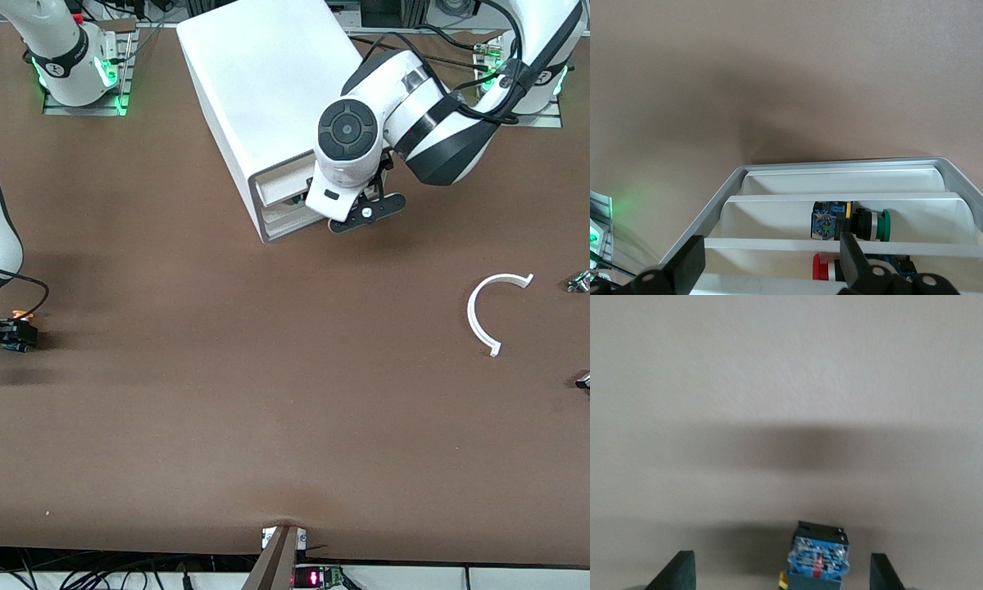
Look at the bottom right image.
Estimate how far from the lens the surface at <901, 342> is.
~18.7 cm
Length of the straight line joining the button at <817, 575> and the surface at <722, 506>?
~7.8 cm
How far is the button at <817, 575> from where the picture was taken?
~17.8 cm
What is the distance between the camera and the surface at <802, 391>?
~19.6 cm
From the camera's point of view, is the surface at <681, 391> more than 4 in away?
yes
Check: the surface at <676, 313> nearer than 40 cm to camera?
yes
